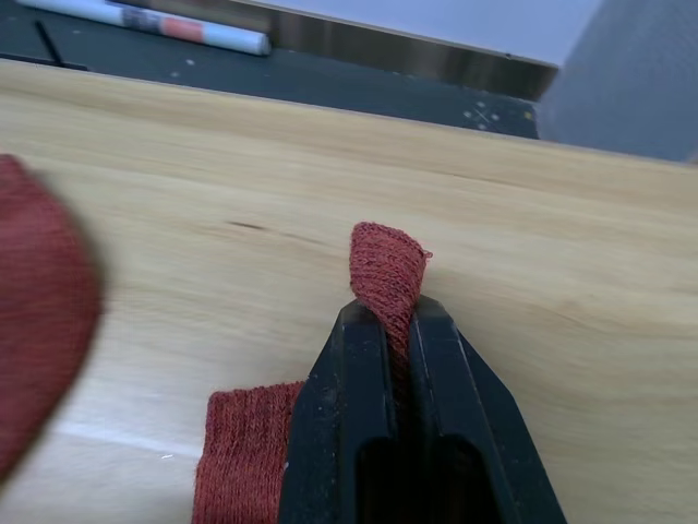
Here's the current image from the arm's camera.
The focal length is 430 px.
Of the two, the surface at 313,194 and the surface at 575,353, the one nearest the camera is the surface at 575,353.
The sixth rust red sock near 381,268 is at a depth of 0.085 meters.
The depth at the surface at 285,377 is 0.103 meters.
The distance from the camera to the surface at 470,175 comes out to 0.139 meters.
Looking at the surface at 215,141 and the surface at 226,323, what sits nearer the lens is the surface at 226,323.
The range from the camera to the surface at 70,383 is 0.096 meters.
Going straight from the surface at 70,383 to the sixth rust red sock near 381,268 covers 0.076 meters.
